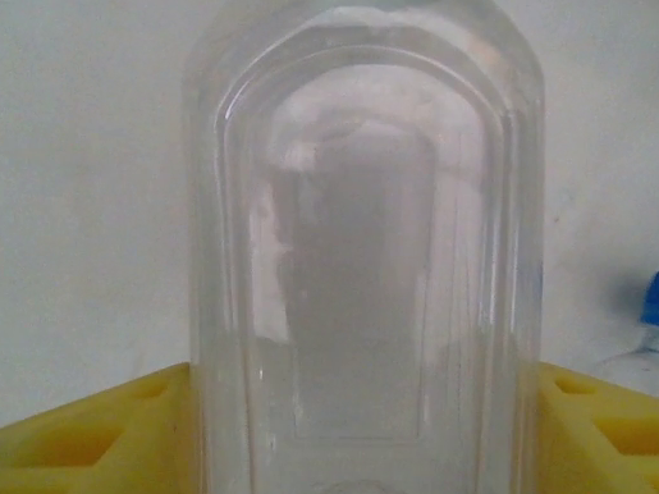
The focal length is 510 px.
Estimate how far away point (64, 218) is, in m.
0.161
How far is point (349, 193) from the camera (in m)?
0.154
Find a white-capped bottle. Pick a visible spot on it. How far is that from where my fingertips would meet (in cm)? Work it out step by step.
Where the fingertips would meet: at (361, 391), depth ≈ 9.4 cm
White-capped bottle: at (365, 92), depth ≈ 15.6 cm
Forward = object depth − fingertip depth = 15.6 − 9.4 = 6.2 cm
Right of the fingertips ≈ 0.2 cm
Down from the fingertips ≈ -6.9 cm
Distance = √(forward² + right² + down²) = √(6.2² + 0.2² + (-6.9)²) = 9.3 cm
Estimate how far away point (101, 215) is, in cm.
16.1
